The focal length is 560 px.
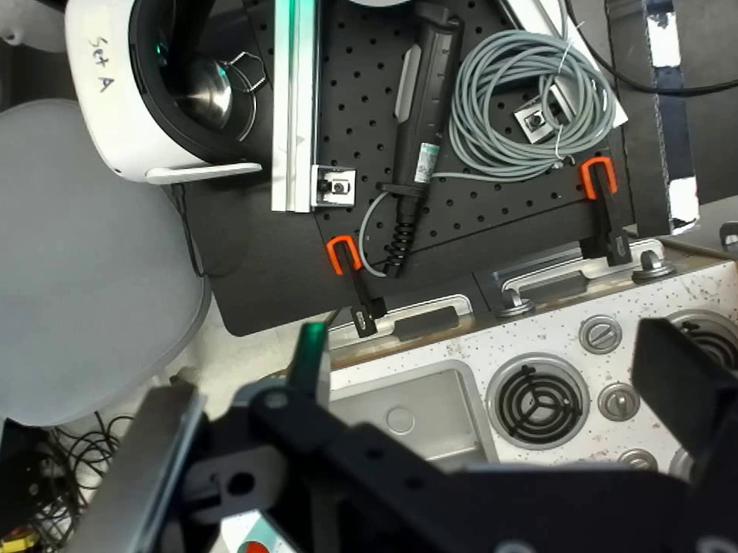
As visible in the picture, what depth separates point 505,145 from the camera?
0.546 m

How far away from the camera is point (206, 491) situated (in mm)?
111

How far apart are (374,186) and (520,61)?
184 mm

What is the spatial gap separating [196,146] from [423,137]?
0.212m

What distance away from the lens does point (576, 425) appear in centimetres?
73.4

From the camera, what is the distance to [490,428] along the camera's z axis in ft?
2.486

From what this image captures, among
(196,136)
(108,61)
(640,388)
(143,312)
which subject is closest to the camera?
(640,388)

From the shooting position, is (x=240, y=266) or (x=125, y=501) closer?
(x=125, y=501)

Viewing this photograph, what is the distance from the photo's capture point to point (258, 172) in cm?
58.9

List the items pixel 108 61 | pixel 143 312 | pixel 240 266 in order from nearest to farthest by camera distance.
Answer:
pixel 108 61 → pixel 240 266 → pixel 143 312

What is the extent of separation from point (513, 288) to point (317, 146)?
403mm

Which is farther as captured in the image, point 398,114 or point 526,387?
point 526,387

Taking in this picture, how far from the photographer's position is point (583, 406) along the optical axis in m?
0.730

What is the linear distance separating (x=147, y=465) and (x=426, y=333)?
29.21 inches

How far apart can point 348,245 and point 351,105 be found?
0.140m

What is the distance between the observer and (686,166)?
1.779 ft

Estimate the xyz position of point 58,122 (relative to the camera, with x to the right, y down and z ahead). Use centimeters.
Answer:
(-47.2, -23.5, 87.7)

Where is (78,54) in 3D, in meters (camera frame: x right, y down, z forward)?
(-0.244, -0.188, 0.484)

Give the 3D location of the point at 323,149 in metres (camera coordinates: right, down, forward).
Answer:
(-0.046, -0.130, 0.575)

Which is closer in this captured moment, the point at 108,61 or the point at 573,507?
the point at 573,507

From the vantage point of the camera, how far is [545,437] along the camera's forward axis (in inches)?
29.13

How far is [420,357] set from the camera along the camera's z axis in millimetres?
755
